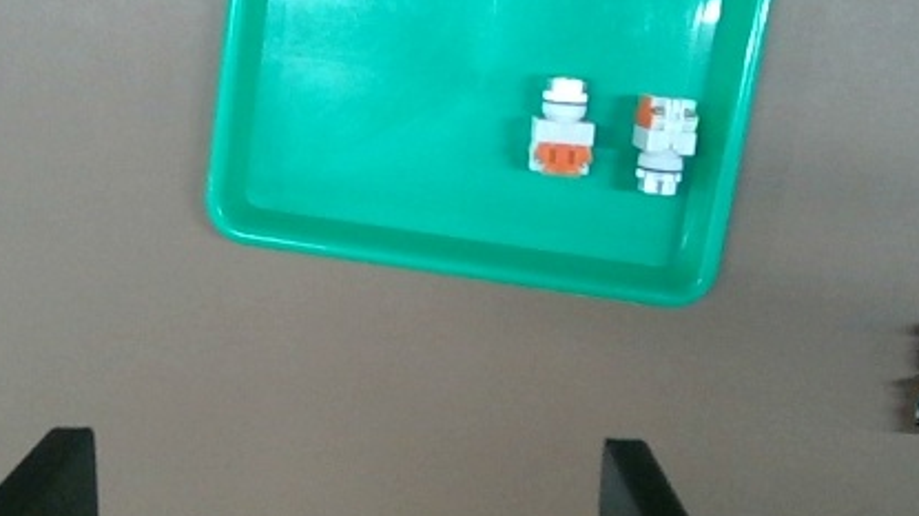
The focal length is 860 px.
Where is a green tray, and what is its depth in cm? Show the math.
Position in the image: (408, 5)
Endpoints: (226, 42), (746, 116)
Span in the image = sqrt((746 - 226)**2 + (116 - 42)**2) = 525 px
Real span ~ 33.4 cm
Depth = focal length * real span / span in the image = 860 * 33.4 / 525 = 54.7 cm
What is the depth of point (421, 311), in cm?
59.5
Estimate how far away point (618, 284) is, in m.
0.566
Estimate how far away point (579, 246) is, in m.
0.584
